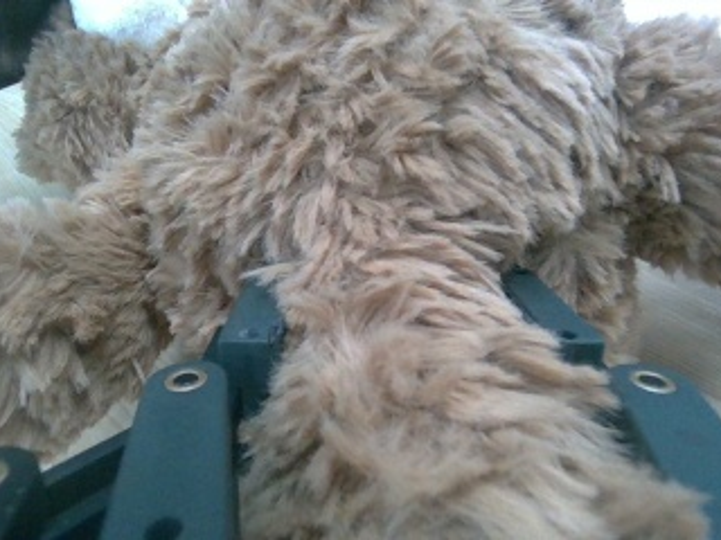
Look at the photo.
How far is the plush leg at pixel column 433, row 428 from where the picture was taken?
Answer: About 6.1 centimetres.
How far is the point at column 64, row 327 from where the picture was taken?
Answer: About 9.3 centimetres.
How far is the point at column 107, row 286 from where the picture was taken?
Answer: About 9.8 centimetres.
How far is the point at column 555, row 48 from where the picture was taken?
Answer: About 8.5 centimetres.
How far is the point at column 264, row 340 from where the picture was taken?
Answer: About 7.2 centimetres.
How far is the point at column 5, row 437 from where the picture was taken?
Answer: About 9.0 centimetres.
